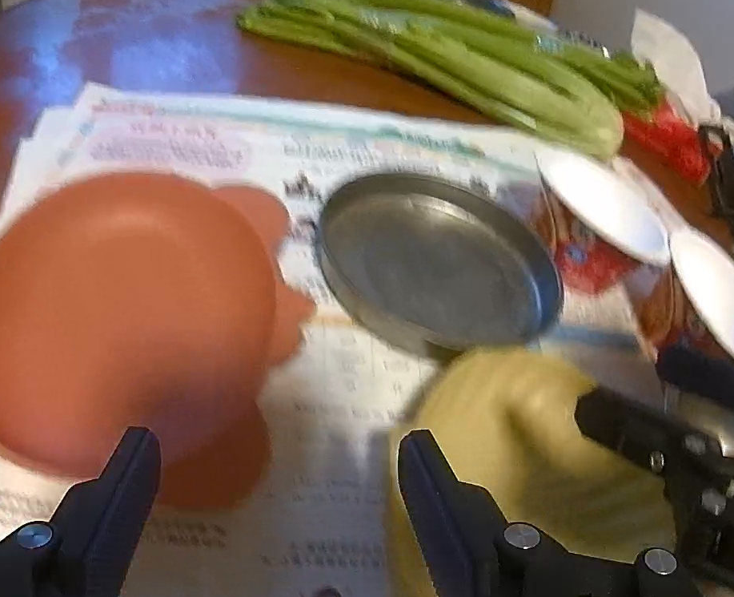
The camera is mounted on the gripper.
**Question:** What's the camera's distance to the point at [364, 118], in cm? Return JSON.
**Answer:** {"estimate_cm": 37.4}

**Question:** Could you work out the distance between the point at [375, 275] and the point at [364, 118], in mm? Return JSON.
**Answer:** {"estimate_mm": 172}

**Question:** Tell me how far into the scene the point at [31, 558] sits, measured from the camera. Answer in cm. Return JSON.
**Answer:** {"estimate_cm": 5.7}

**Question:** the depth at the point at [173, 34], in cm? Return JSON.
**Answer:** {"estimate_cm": 42.8}

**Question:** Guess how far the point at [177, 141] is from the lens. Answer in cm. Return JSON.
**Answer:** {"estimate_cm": 29.8}

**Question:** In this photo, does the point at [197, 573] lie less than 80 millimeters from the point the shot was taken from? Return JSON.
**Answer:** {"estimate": false}

